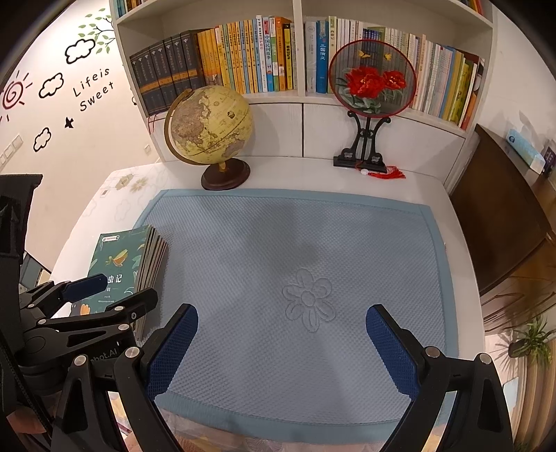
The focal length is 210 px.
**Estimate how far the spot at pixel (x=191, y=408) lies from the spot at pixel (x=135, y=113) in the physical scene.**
2290 millimetres

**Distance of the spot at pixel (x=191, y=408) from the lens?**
252 millimetres

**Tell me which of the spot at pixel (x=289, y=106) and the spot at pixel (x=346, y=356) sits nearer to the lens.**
the spot at pixel (x=346, y=356)

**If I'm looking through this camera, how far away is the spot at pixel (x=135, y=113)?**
1403 millimetres

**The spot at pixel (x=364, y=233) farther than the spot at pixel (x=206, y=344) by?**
105 millimetres

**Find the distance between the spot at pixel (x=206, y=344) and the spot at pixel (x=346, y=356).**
228 millimetres

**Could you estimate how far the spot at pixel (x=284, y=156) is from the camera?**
605 millimetres

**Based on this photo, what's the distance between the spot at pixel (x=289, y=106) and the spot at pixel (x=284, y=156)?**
166 millimetres

